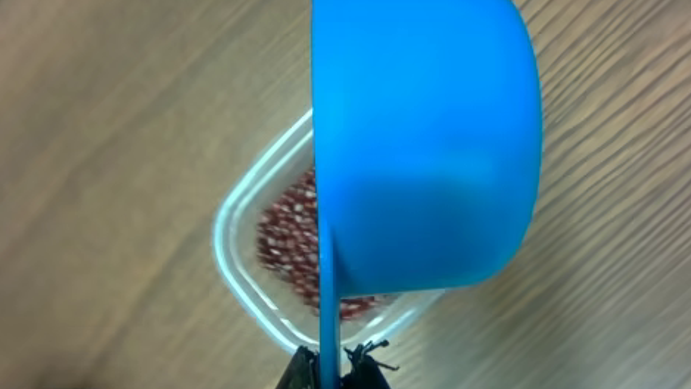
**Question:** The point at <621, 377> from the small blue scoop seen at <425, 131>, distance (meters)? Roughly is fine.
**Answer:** Approx. 0.28 m

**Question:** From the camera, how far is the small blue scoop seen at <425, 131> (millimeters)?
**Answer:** Approx. 85 mm

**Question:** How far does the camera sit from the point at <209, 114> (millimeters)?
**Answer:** Approx. 344 mm

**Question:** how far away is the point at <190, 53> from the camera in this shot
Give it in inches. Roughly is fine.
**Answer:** Approx. 14 in

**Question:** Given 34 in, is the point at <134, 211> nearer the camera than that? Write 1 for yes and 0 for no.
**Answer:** 1

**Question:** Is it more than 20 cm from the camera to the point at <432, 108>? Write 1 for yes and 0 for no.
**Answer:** 0

